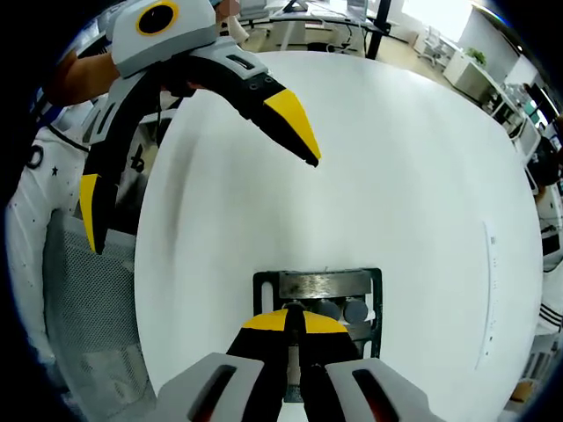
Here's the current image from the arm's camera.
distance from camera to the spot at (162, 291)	0.184 m
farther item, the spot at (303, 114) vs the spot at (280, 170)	The spot at (280, 170)
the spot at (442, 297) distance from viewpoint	0.175 m
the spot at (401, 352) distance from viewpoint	0.159 m
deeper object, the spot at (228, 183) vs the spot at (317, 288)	The spot at (228, 183)
